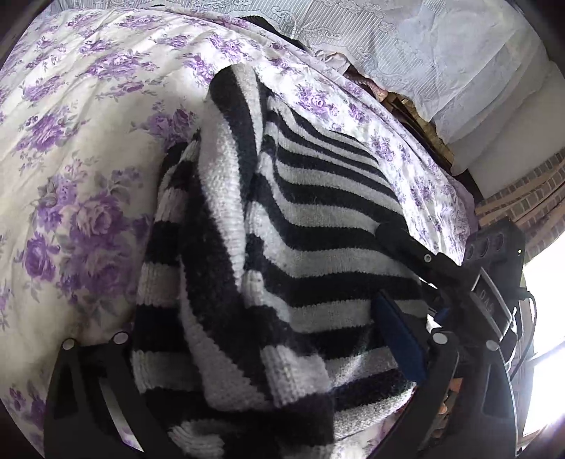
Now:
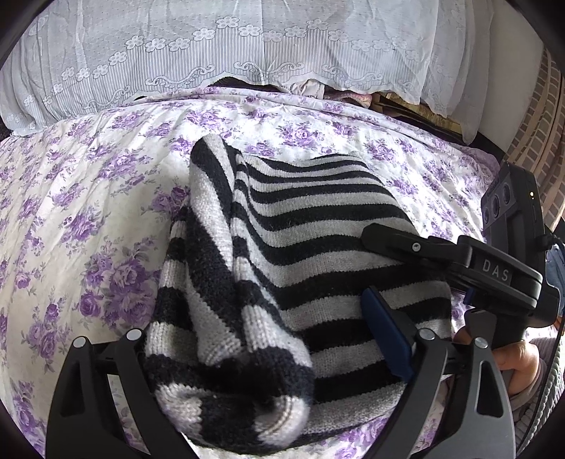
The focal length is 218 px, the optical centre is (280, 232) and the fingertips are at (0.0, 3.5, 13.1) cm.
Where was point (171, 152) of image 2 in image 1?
[184, 67]
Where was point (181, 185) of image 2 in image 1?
[187, 109]
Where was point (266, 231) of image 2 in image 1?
[286, 201]
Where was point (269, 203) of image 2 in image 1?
[292, 166]
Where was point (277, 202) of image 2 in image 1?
[301, 168]
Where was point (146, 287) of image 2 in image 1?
[122, 242]
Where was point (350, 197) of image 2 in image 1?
[372, 194]
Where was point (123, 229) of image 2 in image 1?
[101, 146]
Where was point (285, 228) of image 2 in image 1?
[308, 203]
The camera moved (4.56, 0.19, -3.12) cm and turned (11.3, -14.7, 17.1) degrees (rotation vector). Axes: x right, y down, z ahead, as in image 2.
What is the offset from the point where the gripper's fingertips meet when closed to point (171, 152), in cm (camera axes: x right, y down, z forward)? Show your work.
In image 1: (184, 67)
Lens distortion: too large to triangulate
Depth ≈ 22.0 cm
Right of the camera ≈ -12.7 cm
Down from the camera ≈ -9.3 cm
Offset = (right, down, depth) - fingertips = (-12.7, -9.3, 22.0) - (0.0, 3.5, 13.1) = (-12.7, -12.8, 8.9) cm
Between the fingers? no
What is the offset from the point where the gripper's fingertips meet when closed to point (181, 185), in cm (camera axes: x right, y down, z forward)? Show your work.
In image 1: (187, 109)
Lens distortion: too large to triangulate
Depth ≈ 19.9 cm
Right of the camera ≈ -9.9 cm
Down from the camera ≈ -4.7 cm
Offset = (right, down, depth) - fingertips = (-9.9, -4.7, 19.9) - (0.0, 3.5, 13.1) = (-9.9, -8.2, 6.8) cm
Between the fingers? no
